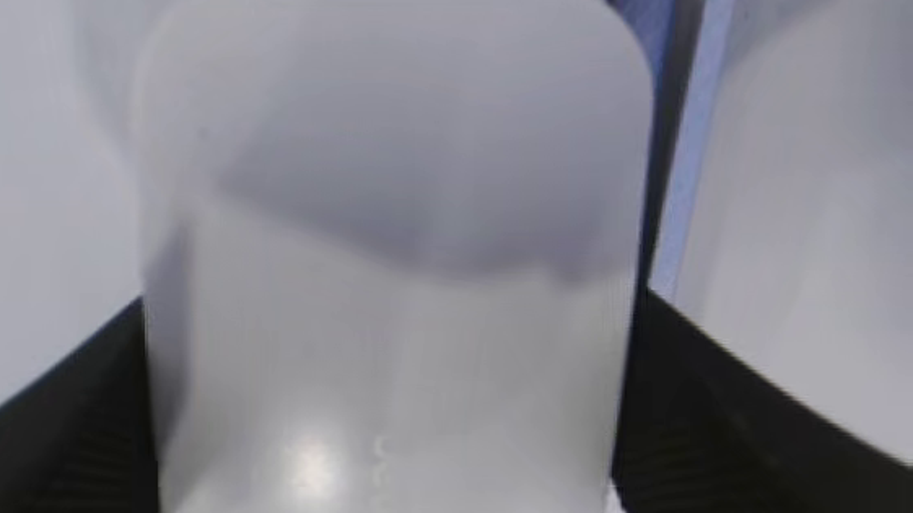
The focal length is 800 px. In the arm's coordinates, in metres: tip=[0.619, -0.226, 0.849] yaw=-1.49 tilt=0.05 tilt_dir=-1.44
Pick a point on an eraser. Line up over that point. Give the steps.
Eraser: at (393, 267)
Spot straight below the gripper: (388, 338)
Offset right in the picture ≈ -0.001 m
Offset up in the picture ≈ 0.022 m
Picture right, in the arm's axes = (cos(yaw), sin(yaw)) = (cos(-1.49), sin(-1.49)) = (0.081, -0.997)
Picture up, in the arm's axes = (-sin(yaw), cos(yaw)) = (0.997, 0.081)
Move = offset right * picture right + offset up * picture up = -0.001 * (0.081, -0.997) + 0.022 * (0.997, 0.081) = (0.022, 0.003) m
Target = tip + move = (0.619, -0.226) + (0.022, 0.003) = (0.641, -0.223) m
Length of the move = sqrt(0.022^2 + 0.003^2) = 0.022 m
Lined up before the move (within 0.02 m)? 0.022 >= 0.02, so no
